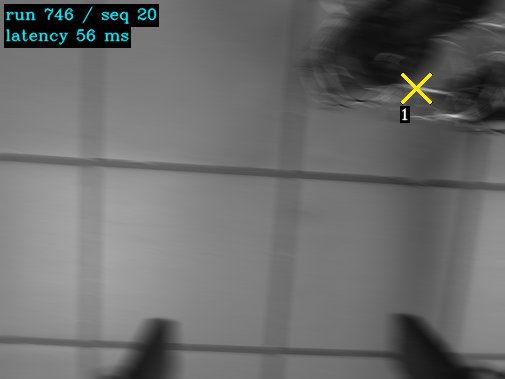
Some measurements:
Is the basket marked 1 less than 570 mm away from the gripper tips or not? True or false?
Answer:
True.
